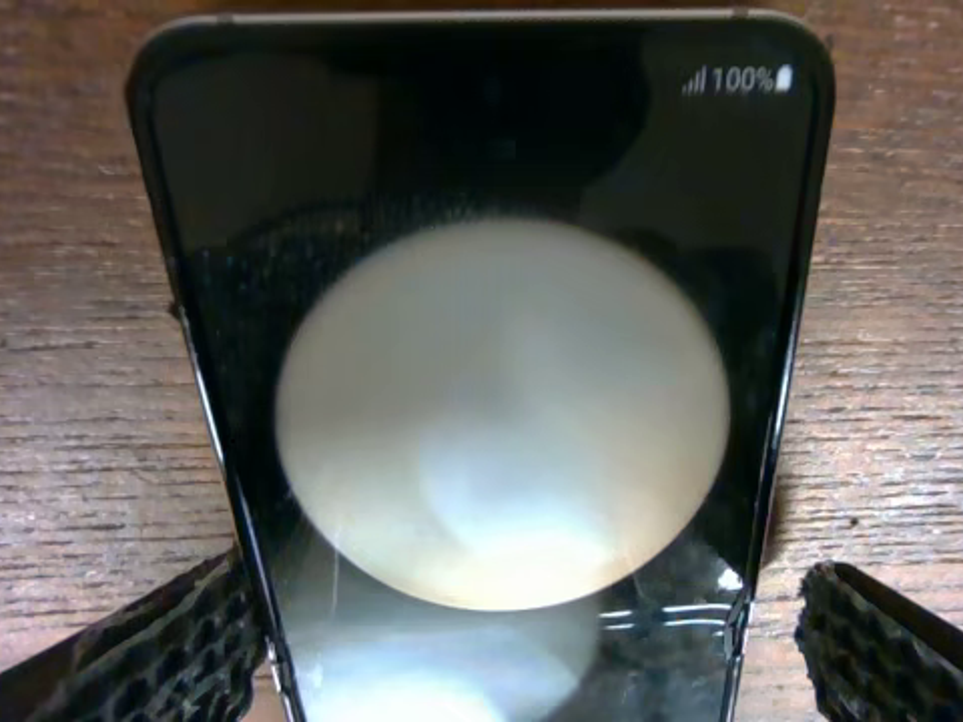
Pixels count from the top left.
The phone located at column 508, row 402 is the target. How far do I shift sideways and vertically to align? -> 0.004m to the left; 0.034m up
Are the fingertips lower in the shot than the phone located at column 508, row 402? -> yes
